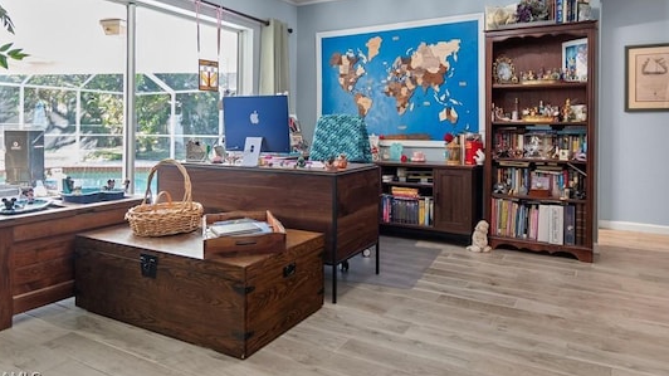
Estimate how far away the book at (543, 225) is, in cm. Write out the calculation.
Edge pixels: (544, 205), (543, 242)
Physical size ≈ 31.4 cm
Size in pixels = √((544 - 543)² + (242 - 205)²) = 37 px
Focal length ≈ 440 px
Depth = focal length × physical size / size in pixels = 440 × 31.4 / 37 = 373.4 cm
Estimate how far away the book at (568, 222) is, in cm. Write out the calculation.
Edge pixels: (569, 204), (569, 245)
Physical size ≈ 33.9 cm
Size in pixels = 245 - 204 = 41 px
Depth = focal length × physical size / size in pixels = 440 × 33.9 / 41 = 363.8 cm
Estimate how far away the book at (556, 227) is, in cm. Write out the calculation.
Edge pixels: (556, 205), (556, 244)
Physical size ≈ 32.6 cm
Size in pixels = 244 - 205 = 39 px
Depth = focal length × physical size / size in pixels = 440 × 32.6 / 39 = 367.8 cm
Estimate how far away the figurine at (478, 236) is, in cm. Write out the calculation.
Edge pixels: (481, 219), (481, 252)
Physical size ≈ 28.8 cm
Size in pixels = 252 - 219 = 33 px
Depth = focal length × physical size / size in pixels = 440 × 28.8 / 33 = 384.0 cm
